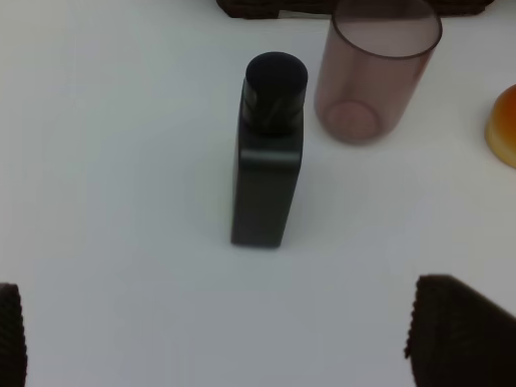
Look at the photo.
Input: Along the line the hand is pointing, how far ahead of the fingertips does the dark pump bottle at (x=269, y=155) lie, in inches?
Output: 7.3 inches.
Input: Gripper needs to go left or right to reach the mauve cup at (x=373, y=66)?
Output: Right.
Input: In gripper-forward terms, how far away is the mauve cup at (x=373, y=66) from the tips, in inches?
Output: 10.0 inches.
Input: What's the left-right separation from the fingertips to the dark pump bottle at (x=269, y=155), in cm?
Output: Right 3.3 centimetres.
